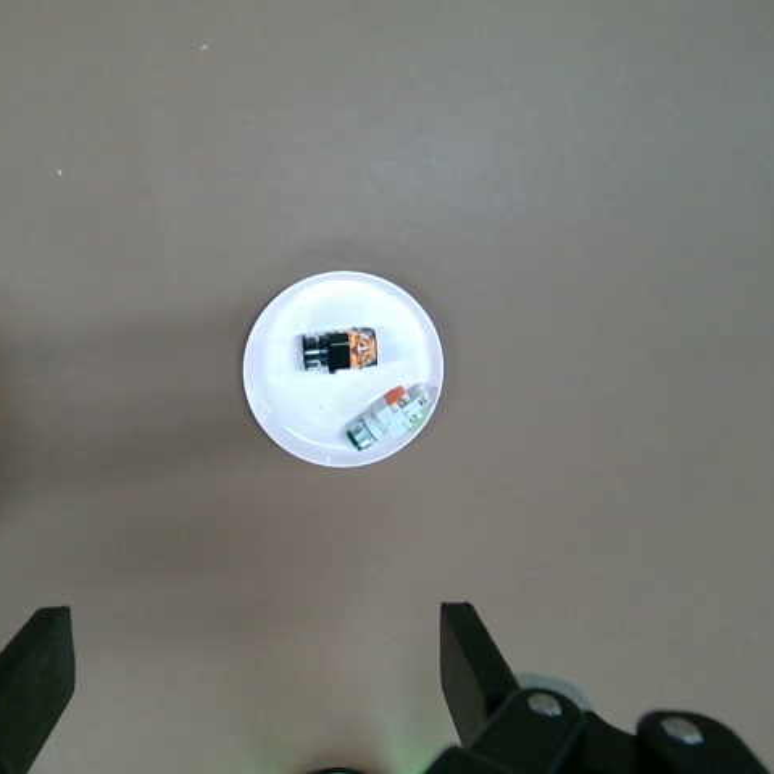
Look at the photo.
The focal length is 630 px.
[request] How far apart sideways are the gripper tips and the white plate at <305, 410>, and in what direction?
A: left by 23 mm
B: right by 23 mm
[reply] B
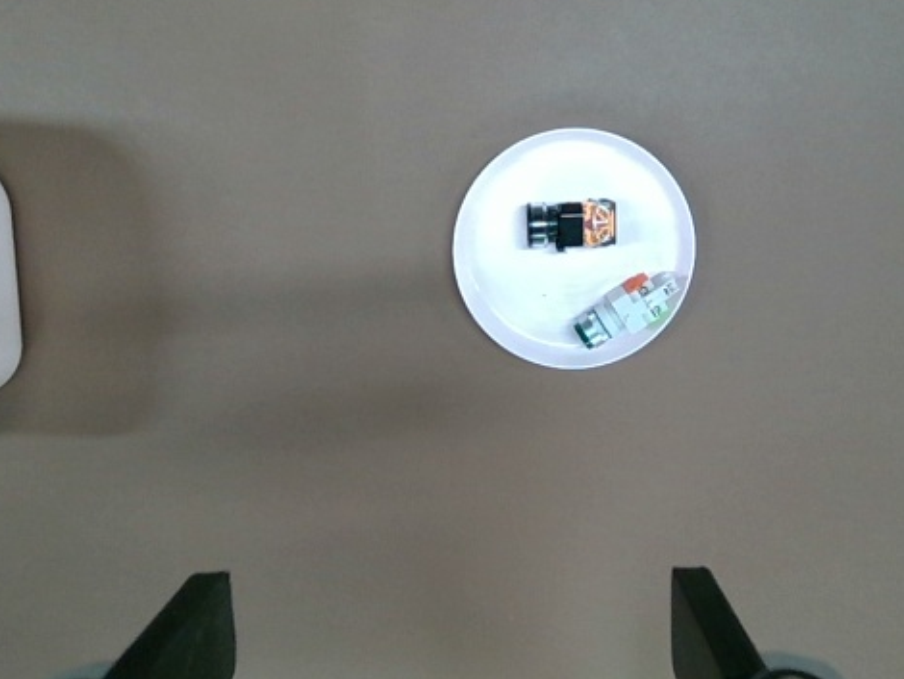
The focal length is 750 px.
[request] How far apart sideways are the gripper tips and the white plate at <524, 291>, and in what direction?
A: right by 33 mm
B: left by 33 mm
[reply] A
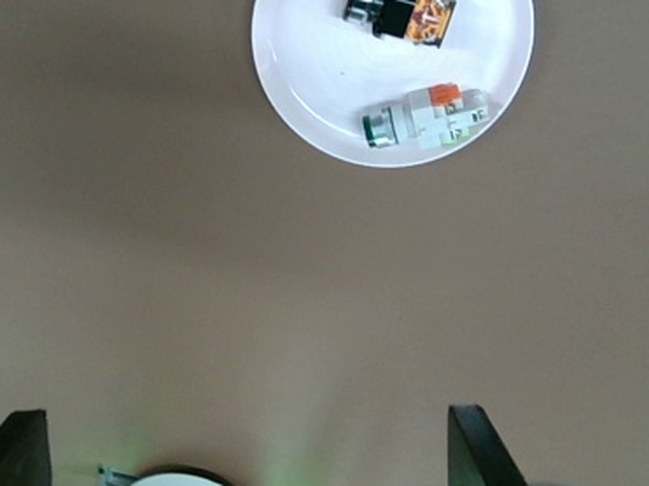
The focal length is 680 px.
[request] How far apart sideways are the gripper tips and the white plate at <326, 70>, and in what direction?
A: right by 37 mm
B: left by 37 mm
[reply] A
